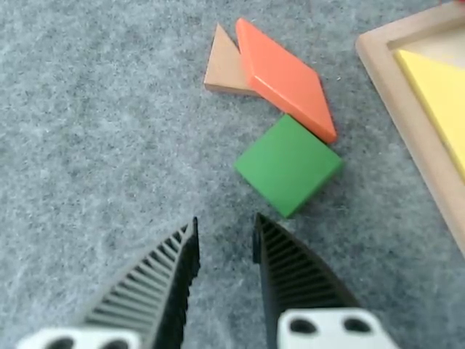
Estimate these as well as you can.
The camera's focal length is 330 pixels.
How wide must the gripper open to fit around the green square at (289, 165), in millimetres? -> 34 mm
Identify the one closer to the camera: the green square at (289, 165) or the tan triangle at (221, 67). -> The green square
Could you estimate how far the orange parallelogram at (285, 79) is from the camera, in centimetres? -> 14.9 cm
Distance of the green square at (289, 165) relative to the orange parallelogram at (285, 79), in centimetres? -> 4.0 cm
